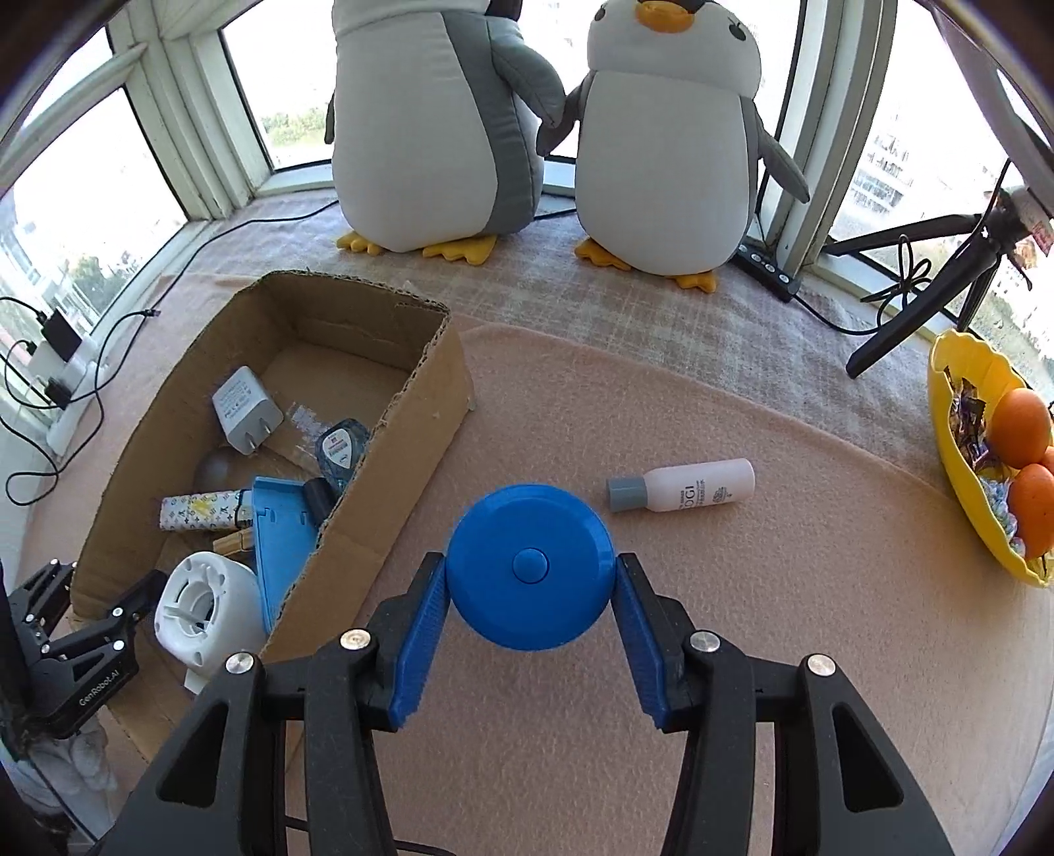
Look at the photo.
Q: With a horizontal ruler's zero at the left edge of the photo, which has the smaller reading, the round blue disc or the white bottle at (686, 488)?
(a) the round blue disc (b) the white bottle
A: (a) the round blue disc
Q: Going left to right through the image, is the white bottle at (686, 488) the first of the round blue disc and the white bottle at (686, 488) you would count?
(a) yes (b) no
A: (b) no
